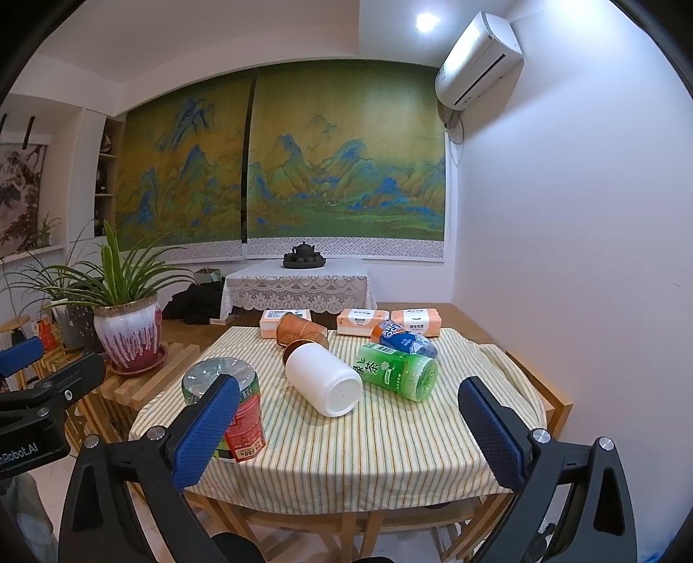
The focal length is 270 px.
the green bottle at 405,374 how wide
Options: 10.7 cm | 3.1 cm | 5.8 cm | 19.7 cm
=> 5.8 cm
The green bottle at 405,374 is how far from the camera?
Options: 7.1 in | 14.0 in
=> 14.0 in
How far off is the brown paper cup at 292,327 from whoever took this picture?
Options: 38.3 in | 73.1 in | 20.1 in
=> 20.1 in
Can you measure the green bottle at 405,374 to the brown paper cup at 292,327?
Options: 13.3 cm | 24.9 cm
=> 24.9 cm
